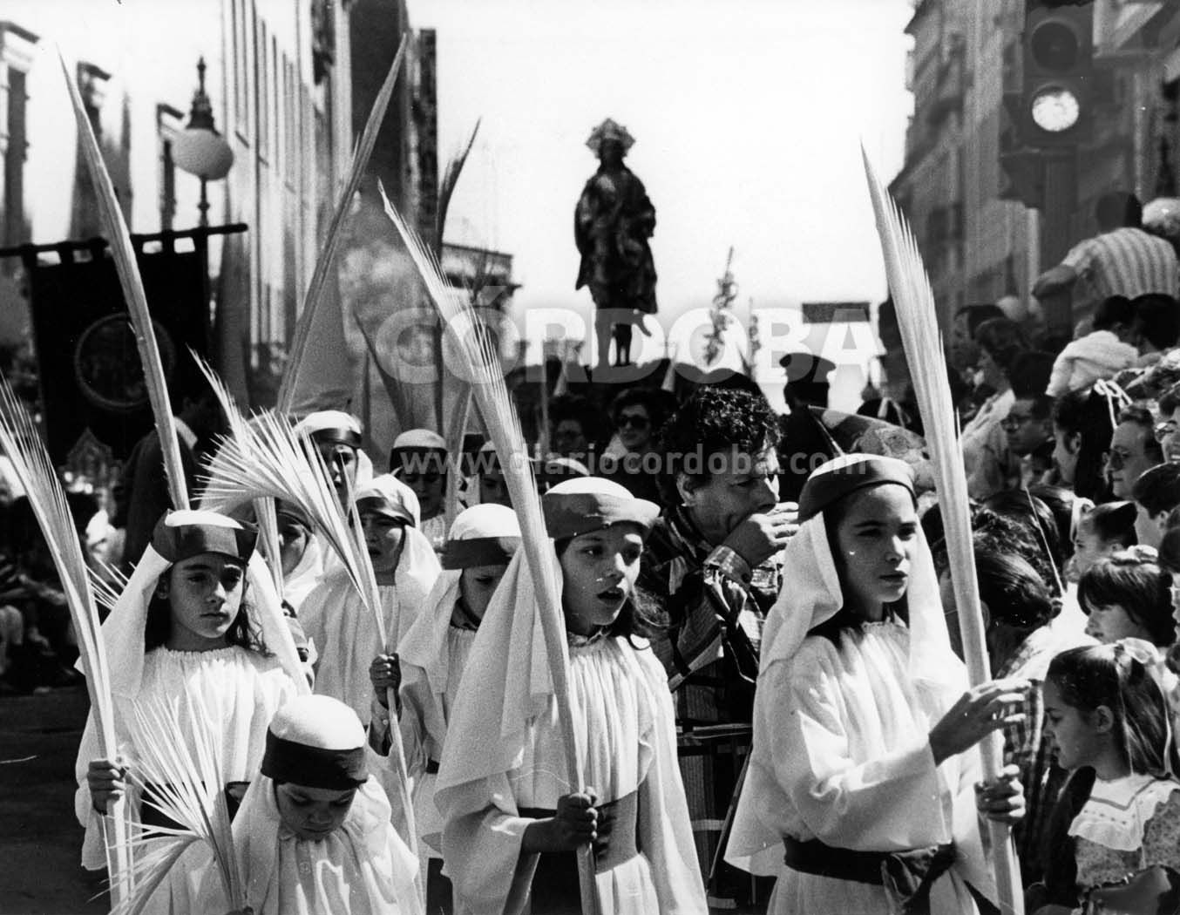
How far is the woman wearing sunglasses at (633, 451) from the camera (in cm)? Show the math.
Opposite edges: (645, 388), (638, 497)
Physical size ~ 34.8 cm
Size in pixels = sqrt((645 - 638)**2 + (497 - 388)**2) = 109 px
Focal length ~ 2160 px
Depth = focal length * physical size / size in pixels = 2160 * 34.8 / 109 = 689.6 cm
